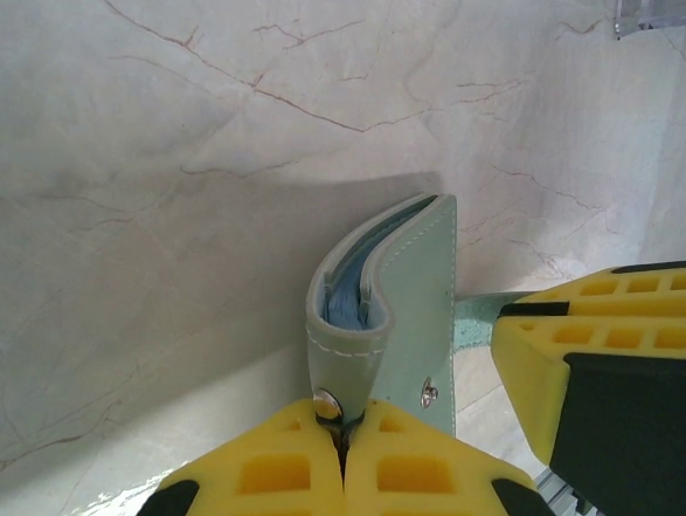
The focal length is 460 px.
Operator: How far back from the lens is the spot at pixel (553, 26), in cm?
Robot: It's about 14.8 centimeters away.
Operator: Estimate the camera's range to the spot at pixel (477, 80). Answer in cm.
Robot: 13.2 centimeters from the camera.
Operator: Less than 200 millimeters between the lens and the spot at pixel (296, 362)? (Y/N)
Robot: Y.
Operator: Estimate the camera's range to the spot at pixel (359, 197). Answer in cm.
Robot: Roughly 11.5 centimeters from the viewpoint.
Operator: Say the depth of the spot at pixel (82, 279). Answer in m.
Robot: The camera is 0.080 meters from the spot at pixel (82, 279).
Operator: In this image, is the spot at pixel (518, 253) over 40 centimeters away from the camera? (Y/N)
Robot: N.
